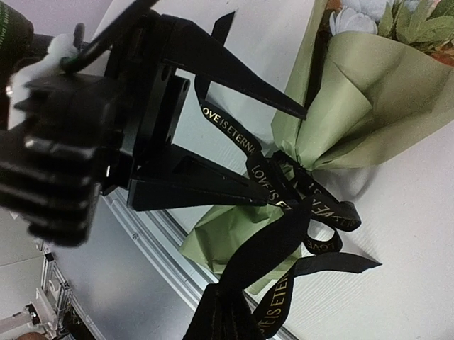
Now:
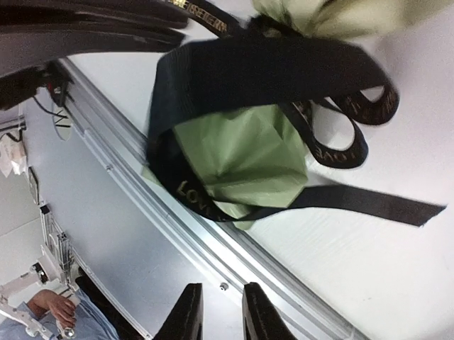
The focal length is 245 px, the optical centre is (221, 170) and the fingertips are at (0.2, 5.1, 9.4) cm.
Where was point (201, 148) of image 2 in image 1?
[228, 236]
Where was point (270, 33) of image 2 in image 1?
[286, 167]
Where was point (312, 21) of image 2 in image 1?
[314, 163]
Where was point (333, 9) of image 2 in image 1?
[331, 158]
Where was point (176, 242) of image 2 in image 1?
[191, 302]
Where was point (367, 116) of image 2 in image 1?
[343, 224]
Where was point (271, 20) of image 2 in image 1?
[287, 156]
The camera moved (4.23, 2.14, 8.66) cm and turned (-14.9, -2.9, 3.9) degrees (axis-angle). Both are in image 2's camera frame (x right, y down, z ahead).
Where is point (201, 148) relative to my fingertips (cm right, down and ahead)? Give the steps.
Same point in image 1: (228, 236)
Lens distortion: small
Without the rotation = (228, 236) rotated by (14.9, 2.9, -3.9) degrees = (242, 170)
Shift in x = 242 - 201 = 41 px
Pixels from centre = 242 - 221 = 21 px
Depth = (focal length * move right - pixels from centre * move ahead) / shift = (245 * 4.23 - 21 * 8.66) / 41 = (1036.35 - 181.86) / 41 = 854.49 / 41 = 20.8 cm
Right of the camera = (x - centre x) * depth / focal length = (201 - 221) * 20.8 / 245 = -1.7 cm
Down from the camera = (y - centre y) * depth / focal length = (148 - 170) * 20.8 / 245 = -1.9 cm
From the fingertips = (right, down, depth) - fingertips = (-1.7, -1.9, 20.8) - (0.2, 5.1, 9.4) = (-1.9, -7.0, 11.4) cm
Is that point where the fingertips would close? no
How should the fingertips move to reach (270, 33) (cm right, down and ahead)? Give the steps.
Same point in image 1: (286, 167)
Lens distortion: too large to triangulate
Depth ≈ 14.6 cm
Right of the camera ≈ 3.3 cm
Down from the camera ≈ -9.3 cm
From the fingertips = (right, down, depth) - fingertips = (3.3, -9.3, 14.6) - (0.2, 5.1, 9.4) = (3.1, -14.4, 5.2) cm
Is that point where the fingertips would close? no
